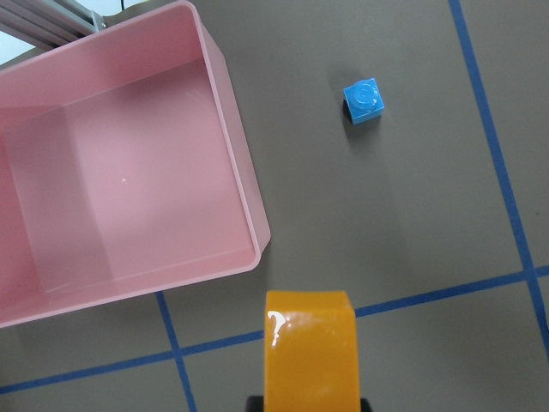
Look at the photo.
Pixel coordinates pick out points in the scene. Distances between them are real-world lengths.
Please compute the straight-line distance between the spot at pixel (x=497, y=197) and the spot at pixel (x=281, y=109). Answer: about 23.8 cm
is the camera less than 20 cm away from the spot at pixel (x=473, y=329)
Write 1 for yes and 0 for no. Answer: 0
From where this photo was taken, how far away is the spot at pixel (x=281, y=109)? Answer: about 43.0 cm
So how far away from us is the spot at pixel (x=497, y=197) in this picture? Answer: about 39.6 cm
